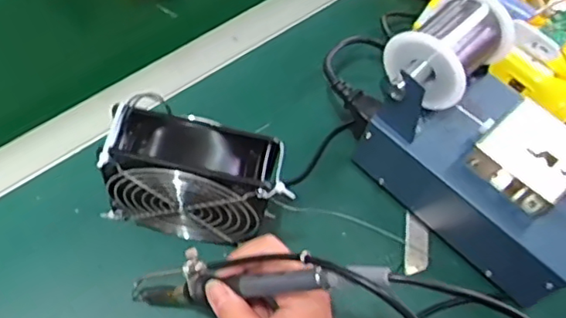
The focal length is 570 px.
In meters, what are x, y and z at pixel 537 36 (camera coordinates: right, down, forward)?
(0.217, -0.107, 0.532)

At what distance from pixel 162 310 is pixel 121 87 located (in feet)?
0.760

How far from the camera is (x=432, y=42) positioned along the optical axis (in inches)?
16.56

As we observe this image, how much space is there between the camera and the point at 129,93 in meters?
0.537

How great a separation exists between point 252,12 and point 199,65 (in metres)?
0.085

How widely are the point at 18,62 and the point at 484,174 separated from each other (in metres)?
0.974

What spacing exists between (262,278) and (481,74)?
0.259 meters

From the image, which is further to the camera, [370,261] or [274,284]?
[370,261]

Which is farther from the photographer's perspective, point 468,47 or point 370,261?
point 370,261

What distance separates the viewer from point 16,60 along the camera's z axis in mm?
1117

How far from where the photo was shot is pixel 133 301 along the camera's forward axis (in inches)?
17.08

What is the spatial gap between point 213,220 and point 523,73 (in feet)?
1.008

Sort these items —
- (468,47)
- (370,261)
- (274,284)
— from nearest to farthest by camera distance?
1. (274,284)
2. (468,47)
3. (370,261)

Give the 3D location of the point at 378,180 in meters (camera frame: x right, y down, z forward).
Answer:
(0.080, 0.018, 0.509)

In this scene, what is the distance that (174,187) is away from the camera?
393 mm

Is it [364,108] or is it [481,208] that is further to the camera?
[364,108]

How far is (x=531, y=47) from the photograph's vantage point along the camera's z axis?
538 millimetres

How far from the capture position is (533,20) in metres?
0.548

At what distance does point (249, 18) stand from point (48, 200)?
0.273 m

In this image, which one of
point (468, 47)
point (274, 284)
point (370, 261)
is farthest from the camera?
point (370, 261)

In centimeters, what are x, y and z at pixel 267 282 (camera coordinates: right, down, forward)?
(-1.0, 7.6, 34.9)

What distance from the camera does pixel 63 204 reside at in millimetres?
465

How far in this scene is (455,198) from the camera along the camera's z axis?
17.78 inches
